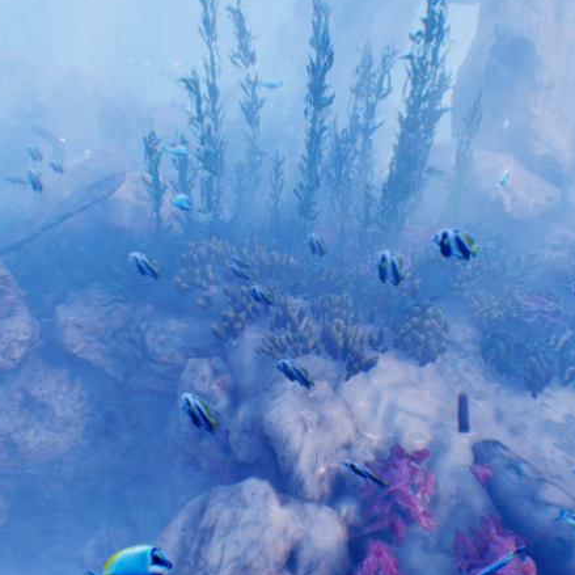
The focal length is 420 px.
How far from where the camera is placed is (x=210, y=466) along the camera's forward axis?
9.37 m

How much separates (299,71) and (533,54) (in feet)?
80.1

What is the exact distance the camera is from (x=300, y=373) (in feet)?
21.9

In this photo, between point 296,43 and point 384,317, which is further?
point 296,43

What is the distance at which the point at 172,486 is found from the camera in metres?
10.8

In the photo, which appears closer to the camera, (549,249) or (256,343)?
(256,343)

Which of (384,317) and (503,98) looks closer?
(384,317)

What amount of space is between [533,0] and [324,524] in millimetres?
18295

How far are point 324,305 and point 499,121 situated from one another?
11.5m

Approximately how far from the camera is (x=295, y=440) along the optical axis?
7.44 metres

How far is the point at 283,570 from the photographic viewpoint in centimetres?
602

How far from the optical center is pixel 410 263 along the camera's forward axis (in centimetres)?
1222

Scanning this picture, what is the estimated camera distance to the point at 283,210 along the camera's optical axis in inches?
680

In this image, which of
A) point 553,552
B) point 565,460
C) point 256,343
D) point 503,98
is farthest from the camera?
point 503,98

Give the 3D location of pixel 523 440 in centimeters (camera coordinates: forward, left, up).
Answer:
(803, -475, -308)

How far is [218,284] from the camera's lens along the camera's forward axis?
11.9 meters

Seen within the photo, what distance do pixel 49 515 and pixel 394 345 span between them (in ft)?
35.6

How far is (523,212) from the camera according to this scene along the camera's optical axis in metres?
15.7

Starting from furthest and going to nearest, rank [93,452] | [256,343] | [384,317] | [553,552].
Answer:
1. [93,452]
2. [384,317]
3. [256,343]
4. [553,552]

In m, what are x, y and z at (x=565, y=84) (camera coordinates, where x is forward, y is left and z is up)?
(15.89, -10.93, 7.93)

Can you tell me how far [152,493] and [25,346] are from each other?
561 cm

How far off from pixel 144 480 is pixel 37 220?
8.92m

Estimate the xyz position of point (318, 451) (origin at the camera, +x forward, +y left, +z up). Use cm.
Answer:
(742, -59, -294)
